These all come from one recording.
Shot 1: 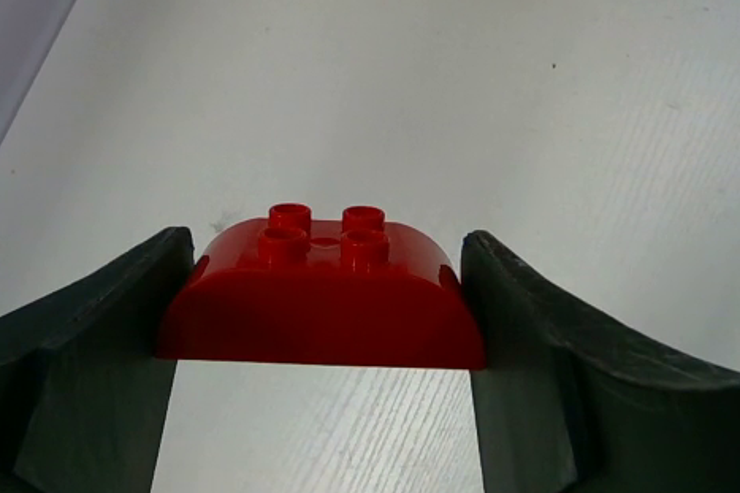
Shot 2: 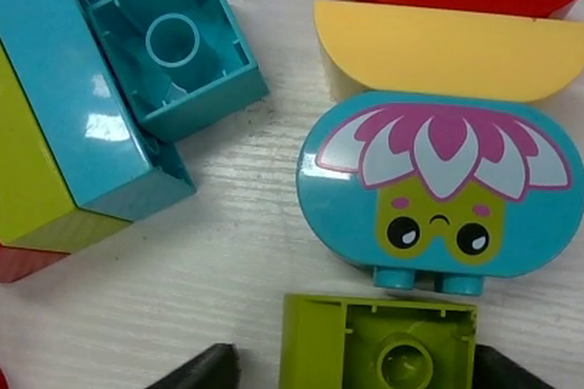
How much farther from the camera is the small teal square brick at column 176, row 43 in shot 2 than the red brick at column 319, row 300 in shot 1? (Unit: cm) 2.5 centimetres
